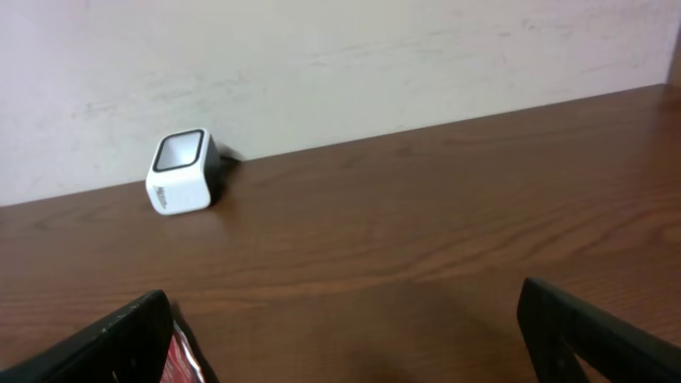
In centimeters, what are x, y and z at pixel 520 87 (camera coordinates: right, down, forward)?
(30.5, -17.0, 57.0)

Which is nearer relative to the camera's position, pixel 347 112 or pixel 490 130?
pixel 490 130

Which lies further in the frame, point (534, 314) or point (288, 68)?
point (288, 68)

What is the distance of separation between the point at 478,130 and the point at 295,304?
0.402m

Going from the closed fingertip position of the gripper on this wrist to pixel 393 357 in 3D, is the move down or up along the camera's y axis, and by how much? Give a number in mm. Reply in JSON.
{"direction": "down", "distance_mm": 88}

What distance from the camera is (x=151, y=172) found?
0.491 metres

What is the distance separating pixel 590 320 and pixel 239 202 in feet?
1.528

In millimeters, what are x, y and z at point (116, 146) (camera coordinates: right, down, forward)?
(-393, -78, 610)

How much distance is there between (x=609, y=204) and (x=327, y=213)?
299 mm

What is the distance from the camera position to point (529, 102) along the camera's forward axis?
1.912ft

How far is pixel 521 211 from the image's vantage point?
14.21 inches

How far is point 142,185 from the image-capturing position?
0.619 m

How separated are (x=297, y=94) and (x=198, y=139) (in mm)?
173

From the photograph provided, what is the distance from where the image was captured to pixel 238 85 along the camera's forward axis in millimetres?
561

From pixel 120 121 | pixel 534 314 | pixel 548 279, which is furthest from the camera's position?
pixel 120 121

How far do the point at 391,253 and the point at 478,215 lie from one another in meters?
0.107

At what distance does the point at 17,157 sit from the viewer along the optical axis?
0.619 metres

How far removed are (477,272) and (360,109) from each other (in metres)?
0.359

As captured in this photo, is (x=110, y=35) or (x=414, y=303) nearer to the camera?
(x=414, y=303)

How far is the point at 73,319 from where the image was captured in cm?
35.4

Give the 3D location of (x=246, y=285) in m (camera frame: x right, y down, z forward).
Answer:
(-0.092, 0.096, 0.347)

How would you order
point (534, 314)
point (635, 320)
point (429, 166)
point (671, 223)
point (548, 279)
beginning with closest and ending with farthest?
point (534, 314), point (635, 320), point (548, 279), point (671, 223), point (429, 166)

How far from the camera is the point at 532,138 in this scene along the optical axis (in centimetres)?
48.8

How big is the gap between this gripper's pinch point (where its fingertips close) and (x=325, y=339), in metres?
0.201

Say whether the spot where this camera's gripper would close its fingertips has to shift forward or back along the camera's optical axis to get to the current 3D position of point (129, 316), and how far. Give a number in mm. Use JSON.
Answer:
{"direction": "back", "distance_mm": 17}

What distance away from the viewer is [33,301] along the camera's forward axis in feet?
1.290

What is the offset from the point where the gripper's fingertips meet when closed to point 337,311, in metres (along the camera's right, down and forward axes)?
(0.001, 0.070, 0.203)
